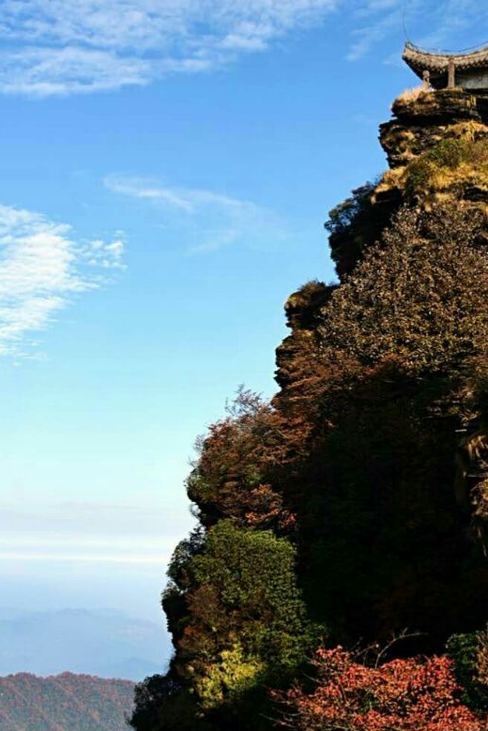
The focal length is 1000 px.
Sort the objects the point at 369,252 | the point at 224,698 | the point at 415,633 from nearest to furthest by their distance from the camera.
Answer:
the point at 415,633 < the point at 224,698 < the point at 369,252

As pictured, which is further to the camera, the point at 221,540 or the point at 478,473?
the point at 221,540

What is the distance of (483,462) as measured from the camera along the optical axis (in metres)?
16.0

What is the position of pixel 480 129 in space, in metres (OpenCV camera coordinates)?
(6.97, -6.93, 29.21)

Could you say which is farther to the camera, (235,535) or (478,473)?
(235,535)

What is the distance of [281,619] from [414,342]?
23.2 feet

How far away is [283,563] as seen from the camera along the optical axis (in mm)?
21356

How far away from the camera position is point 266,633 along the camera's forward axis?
806 inches

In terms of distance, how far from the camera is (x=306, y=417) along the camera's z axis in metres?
24.4

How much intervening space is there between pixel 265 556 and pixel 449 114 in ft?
50.7

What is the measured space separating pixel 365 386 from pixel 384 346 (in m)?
1.21

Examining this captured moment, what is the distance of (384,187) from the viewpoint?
29130 millimetres

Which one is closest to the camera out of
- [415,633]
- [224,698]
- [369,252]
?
[415,633]

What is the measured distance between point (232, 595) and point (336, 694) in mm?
6610

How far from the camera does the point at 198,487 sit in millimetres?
26671

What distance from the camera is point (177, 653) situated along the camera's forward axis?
2342cm

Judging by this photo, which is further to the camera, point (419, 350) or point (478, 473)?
point (419, 350)

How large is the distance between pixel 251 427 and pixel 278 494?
162 inches

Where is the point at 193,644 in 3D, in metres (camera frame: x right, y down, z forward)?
(-1.06, 5.90, 21.11)

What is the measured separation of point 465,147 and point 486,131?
1.19 m

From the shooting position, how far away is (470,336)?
71.9 feet

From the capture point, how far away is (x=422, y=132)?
97.8 feet

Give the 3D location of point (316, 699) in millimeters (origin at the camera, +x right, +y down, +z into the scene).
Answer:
(1110, 5102, 15152)
